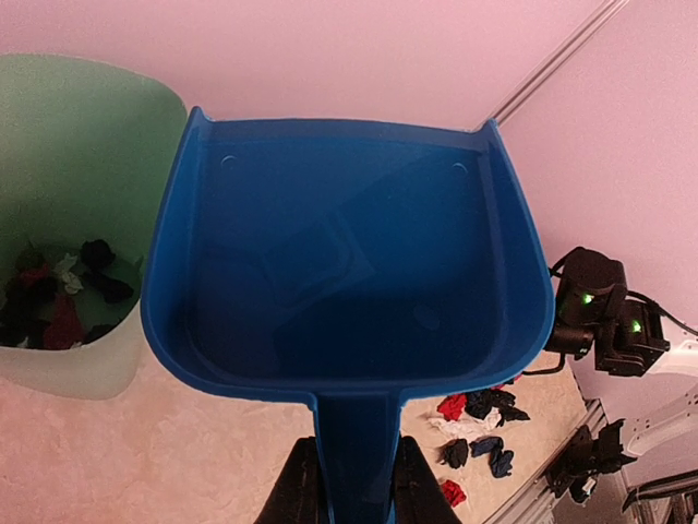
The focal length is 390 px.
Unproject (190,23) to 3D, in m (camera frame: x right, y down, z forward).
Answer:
(-0.200, -0.299, 0.390)

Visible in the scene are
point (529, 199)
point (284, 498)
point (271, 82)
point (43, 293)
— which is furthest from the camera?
point (529, 199)

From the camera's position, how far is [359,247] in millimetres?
127

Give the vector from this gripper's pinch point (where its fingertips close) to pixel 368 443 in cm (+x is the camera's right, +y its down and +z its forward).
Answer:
(0.3, -1.1, -1.7)

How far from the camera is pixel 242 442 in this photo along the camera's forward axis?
1.277ft

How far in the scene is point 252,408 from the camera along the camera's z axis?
1.359ft

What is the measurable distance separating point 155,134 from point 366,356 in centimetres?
25.1

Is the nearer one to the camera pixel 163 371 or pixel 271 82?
pixel 163 371

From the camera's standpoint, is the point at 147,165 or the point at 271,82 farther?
the point at 271,82

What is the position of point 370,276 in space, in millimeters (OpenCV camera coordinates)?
(6, 4, 123)

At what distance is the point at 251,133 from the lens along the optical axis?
0.142 meters

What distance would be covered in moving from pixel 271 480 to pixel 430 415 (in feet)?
0.826

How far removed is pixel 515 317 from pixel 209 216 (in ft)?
0.352

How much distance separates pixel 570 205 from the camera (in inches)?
30.68

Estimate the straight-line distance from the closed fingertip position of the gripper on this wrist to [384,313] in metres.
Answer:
0.044

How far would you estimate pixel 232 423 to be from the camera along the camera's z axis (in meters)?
0.395

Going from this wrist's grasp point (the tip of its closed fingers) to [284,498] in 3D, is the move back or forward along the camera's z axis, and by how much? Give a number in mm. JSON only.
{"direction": "back", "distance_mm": 28}

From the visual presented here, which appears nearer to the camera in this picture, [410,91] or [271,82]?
[271,82]

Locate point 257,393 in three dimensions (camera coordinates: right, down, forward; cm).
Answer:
(-2.0, 2.9, 8.0)

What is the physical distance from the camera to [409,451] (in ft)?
0.270

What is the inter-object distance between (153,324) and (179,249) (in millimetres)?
33

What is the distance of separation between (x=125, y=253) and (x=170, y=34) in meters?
0.280

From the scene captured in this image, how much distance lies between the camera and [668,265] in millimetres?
602

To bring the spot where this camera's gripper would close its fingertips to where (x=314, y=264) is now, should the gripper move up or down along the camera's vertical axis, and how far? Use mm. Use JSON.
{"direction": "up", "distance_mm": 50}

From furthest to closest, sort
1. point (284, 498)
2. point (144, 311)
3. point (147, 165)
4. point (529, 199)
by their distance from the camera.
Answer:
point (529, 199), point (147, 165), point (144, 311), point (284, 498)

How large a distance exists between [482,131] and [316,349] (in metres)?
0.109

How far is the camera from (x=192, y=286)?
11.7 cm
